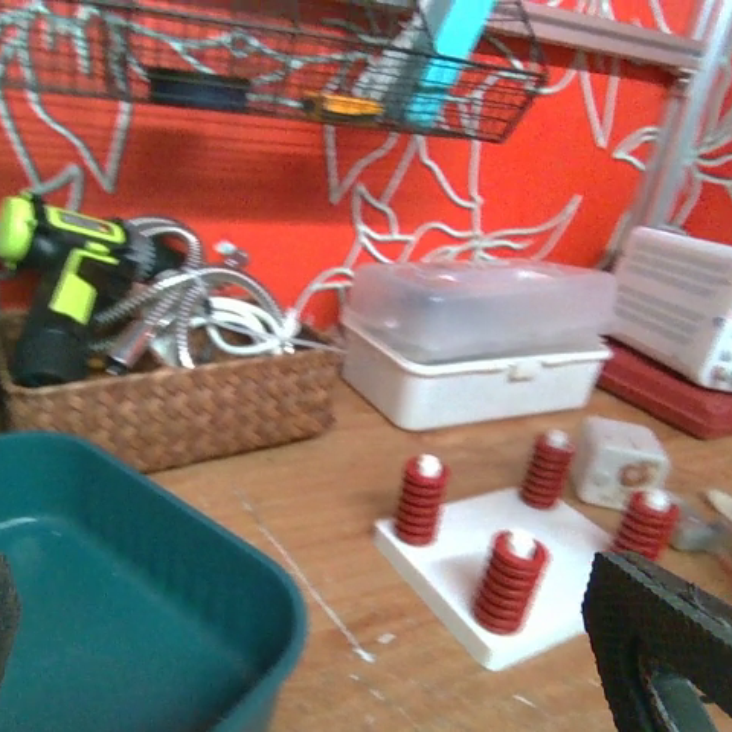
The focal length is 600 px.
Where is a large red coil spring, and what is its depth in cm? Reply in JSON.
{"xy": [517, 563], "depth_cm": 31.2}
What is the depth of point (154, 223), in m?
0.563
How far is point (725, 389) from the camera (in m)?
0.636
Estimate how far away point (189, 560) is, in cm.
32.8
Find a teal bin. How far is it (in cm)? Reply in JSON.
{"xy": [160, 626], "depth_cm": 32.7}
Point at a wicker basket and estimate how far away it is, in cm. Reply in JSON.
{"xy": [160, 418], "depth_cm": 43.8}
